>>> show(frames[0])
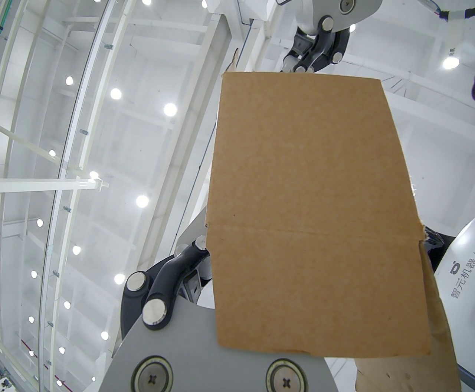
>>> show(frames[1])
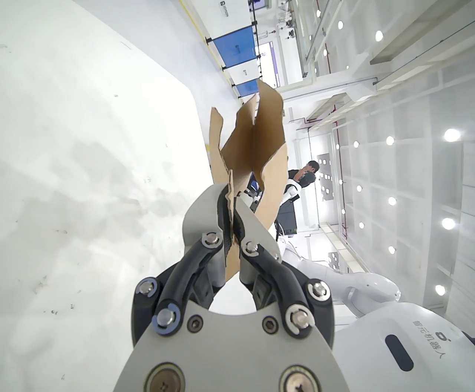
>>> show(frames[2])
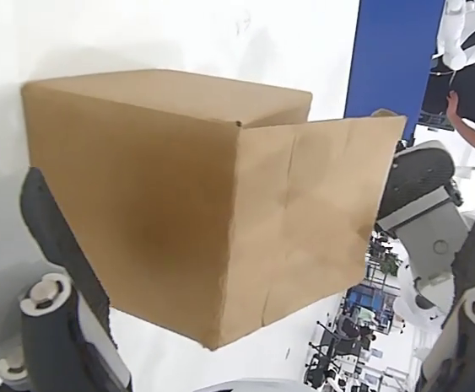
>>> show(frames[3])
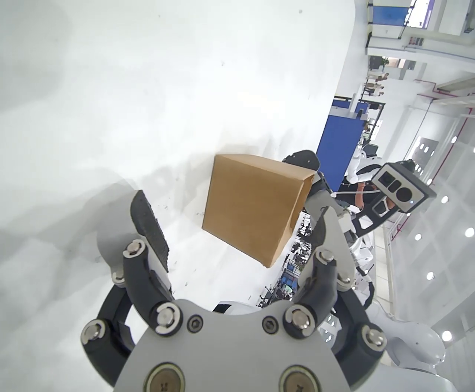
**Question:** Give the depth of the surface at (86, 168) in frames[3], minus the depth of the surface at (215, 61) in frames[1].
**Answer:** -13 feet

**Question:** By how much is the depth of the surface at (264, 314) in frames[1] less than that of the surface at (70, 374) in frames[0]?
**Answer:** 14 feet

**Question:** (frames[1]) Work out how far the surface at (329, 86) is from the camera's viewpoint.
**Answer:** 16 feet

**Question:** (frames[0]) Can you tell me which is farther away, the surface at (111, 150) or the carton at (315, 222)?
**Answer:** the surface at (111, 150)

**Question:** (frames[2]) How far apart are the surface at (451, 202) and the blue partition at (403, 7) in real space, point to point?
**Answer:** 3 feet

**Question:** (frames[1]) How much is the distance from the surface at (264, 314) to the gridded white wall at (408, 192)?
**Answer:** 21 feet

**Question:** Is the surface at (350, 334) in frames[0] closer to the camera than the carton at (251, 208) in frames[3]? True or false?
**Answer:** true

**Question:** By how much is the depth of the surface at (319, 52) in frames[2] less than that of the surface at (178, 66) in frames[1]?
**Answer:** 6 feet

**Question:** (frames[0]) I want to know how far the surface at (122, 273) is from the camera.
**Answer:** 14 feet

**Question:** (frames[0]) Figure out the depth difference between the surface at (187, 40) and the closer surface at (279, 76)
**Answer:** 10 feet

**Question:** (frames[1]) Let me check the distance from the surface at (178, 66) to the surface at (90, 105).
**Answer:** 8 feet

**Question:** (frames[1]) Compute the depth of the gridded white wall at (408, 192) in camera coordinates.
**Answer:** 14 feet

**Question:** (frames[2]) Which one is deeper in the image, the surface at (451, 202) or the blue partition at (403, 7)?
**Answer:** the blue partition at (403, 7)

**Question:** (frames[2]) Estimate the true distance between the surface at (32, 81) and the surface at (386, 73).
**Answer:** 4 feet

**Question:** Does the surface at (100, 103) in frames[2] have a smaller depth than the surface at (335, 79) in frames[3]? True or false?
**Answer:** true

